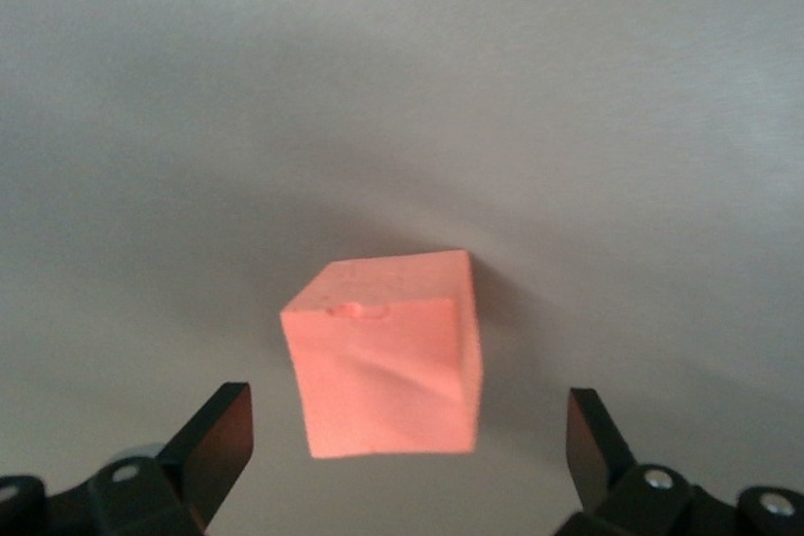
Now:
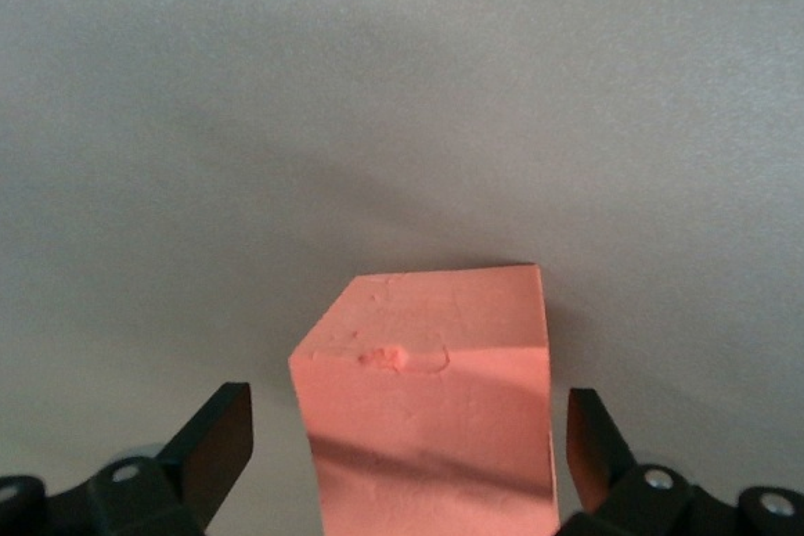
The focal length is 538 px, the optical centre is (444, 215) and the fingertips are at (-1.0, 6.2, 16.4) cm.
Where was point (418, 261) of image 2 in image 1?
[377, 247]
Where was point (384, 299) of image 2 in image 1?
[349, 276]
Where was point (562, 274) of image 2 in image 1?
[487, 257]
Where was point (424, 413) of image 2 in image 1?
[374, 348]
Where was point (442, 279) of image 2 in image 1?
[393, 261]
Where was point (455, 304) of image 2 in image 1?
[401, 277]
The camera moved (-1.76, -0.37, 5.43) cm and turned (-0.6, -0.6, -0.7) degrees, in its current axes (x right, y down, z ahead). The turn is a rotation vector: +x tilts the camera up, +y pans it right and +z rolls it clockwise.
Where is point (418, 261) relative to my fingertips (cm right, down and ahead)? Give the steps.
In image 1: (377, 247)
Lens distortion: small
Corrected for the turn = (377, 247) rotated by (0.6, 0.6, 0.7) degrees = (382, 241)
Shift in x = 382 - 418 = -36 px
Pixels from centre = 382 - 444 = -62 px
Depth = (focal length * move right - pixels from centre * move ahead) / shift = (538 * (-1.76) - (-62) * 5.43) / (-36) = (-946.88 - (-336.66)) / (-36) = -610.22 / (-36) = 17.0 cm
Right of the camera = (x - centre x) * depth / focal length = (418 - 444) * 17.0 / 538 = -0.8 cm
Down from the camera = (y - centre y) * depth / focal length = (261 - 215) * 17.0 / 538 = 1.5 cm
Offset = (right, down, depth) - fingertips = (-0.8, 1.5, 17.0) - (-1.0, 6.2, 16.4) = (0.2, -4.7, 0.6) cm
Between the fingers? no
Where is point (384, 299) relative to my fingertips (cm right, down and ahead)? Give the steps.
In image 1: (349, 276)
Lens distortion: small
Corrected for the turn = (349, 276) rotated by (0.6, 0.6, 0.7) degrees = (354, 269)
Shift in x = 354 - 384 = -30 px
Pixels from centre = 354 - 444 = -90 px
Depth = (focal length * move right - pixels from centre * move ahead) / shift = (538 * (-1.76) - (-90) * 5.43) / (-30) = (-946.88 - (-488.7)) / (-30) = -458.18 / (-30) = 15.3 cm
Right of the camera = (x - centre x) * depth / focal length = (384 - 444) * 15.3 / 538 = -1.7 cm
Down from the camera = (y - centre y) * depth / focal length = (299 - 215) * 15.3 / 538 = 2.4 cm
Offset = (right, down, depth) - fingertips = (-1.7, 2.4, 15.3) - (-1.0, 6.2, 16.4) = (-0.7, -3.8, -1.1) cm
Between the fingers? no
